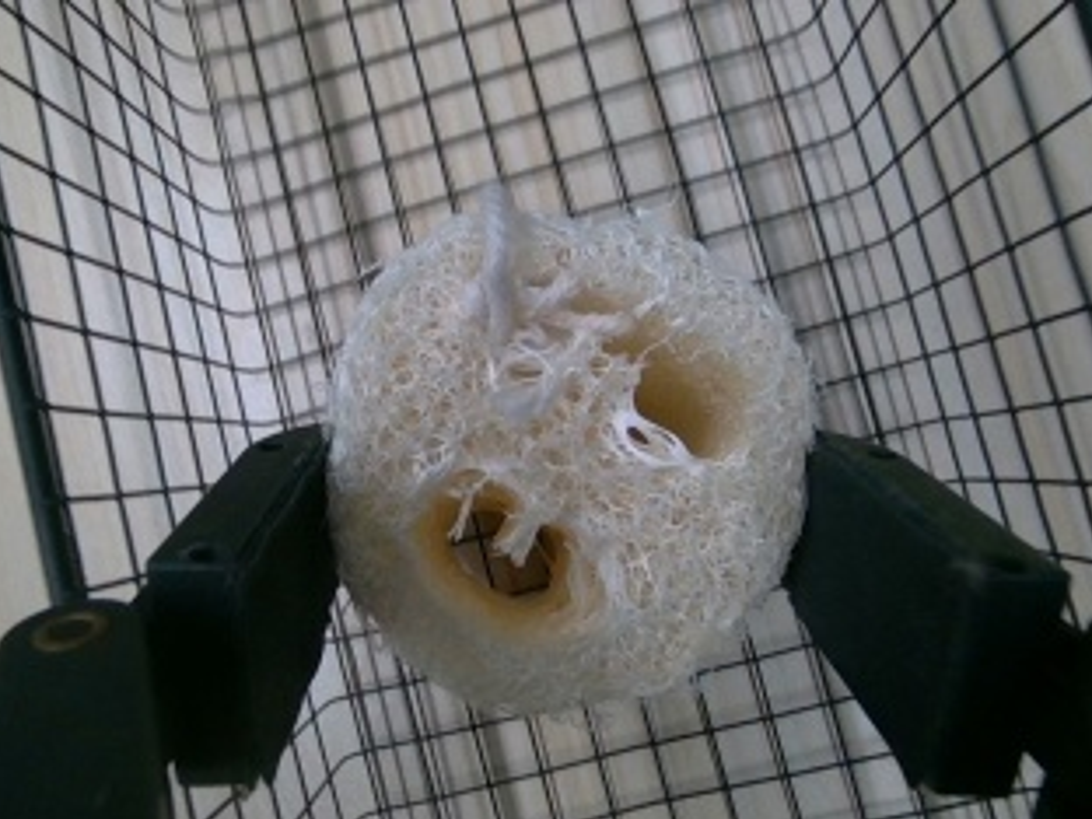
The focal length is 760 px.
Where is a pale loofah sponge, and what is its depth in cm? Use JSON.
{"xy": [575, 407], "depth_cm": 8.5}
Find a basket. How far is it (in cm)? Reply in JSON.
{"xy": [218, 148], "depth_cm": 18.6}
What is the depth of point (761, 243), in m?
0.169
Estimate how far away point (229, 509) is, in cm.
7.8
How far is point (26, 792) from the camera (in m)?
0.048
